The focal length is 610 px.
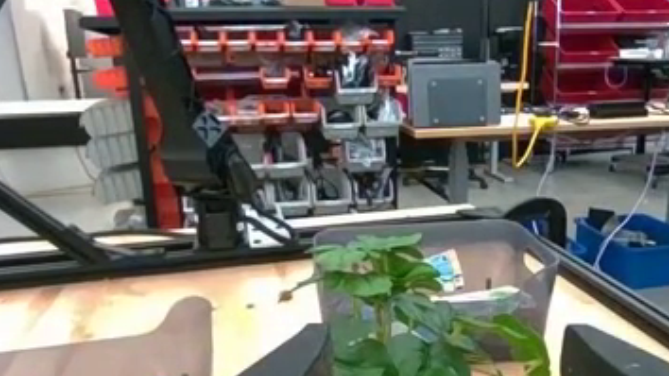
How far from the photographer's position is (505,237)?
2.073ft

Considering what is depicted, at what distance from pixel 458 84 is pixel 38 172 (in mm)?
2724

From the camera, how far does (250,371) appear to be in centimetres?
8.3

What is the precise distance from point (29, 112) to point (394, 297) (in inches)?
155.79

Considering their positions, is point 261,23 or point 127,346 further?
point 261,23

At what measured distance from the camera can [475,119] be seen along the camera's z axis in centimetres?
230.3

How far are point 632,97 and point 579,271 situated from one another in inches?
130.28

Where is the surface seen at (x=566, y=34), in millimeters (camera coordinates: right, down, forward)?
(1380, -906, 3608)

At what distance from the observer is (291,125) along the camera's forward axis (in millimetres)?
2380

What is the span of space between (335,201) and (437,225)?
1.81 m

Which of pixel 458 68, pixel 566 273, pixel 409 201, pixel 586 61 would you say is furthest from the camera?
pixel 586 61

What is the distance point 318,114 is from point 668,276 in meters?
1.65

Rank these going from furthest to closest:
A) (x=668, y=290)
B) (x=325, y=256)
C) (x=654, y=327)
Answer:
(x=668, y=290)
(x=654, y=327)
(x=325, y=256)

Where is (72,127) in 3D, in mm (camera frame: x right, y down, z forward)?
(-1532, -346, 3800)

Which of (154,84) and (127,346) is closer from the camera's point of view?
(127,346)

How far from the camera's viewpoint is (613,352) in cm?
8.6

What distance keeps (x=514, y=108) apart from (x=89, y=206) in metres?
2.37

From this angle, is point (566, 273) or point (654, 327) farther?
point (566, 273)

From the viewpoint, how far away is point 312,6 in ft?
7.70

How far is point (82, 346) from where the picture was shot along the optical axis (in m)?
0.50

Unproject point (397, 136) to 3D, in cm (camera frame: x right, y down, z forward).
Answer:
(25.4, -19.5, 241.0)

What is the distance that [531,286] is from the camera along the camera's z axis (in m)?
0.50

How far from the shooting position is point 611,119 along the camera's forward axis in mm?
2448
